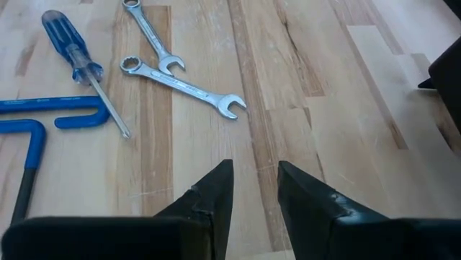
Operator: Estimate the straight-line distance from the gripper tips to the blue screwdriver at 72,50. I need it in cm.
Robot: 21.9 centimeters
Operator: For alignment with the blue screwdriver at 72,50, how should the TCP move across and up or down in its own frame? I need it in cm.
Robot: left 16.4 centimeters and up 5.0 centimeters
